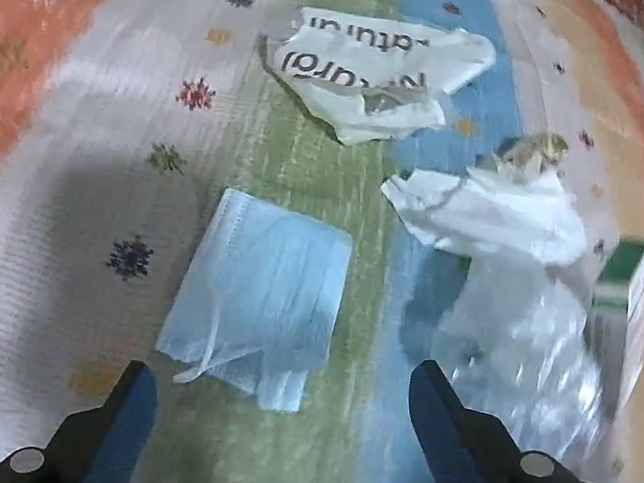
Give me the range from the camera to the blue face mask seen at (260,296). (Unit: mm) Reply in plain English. The z-distance from the camera to the blue face mask seen at (260,296) is 210mm.
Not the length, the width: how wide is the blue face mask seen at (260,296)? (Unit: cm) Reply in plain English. The true width of the blue face mask seen at (260,296) is 7.2cm.
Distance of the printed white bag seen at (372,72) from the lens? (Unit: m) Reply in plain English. From the lens, the printed white bag seen at (372,72) is about 0.253m away.
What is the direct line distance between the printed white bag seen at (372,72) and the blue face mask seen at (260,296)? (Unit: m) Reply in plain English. From the printed white bag seen at (372,72) to the blue face mask seen at (260,296) it is 0.143m.
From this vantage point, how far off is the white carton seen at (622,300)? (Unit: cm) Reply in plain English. Looking through the camera, the white carton seen at (622,300) is about 20.9cm away.
